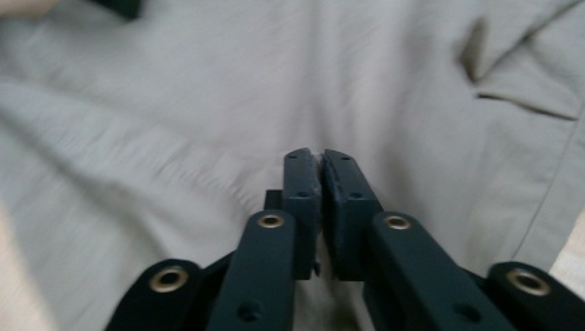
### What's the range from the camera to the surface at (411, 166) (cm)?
Somewhere near 12.2 centimetres.

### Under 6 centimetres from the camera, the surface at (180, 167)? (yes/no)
no

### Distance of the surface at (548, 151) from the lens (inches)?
It's 5.3 inches away.

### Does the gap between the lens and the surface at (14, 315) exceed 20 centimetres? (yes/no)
no

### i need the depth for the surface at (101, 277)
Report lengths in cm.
Around 10.3 centimetres.

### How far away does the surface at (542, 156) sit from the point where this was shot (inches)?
That's 5.3 inches.

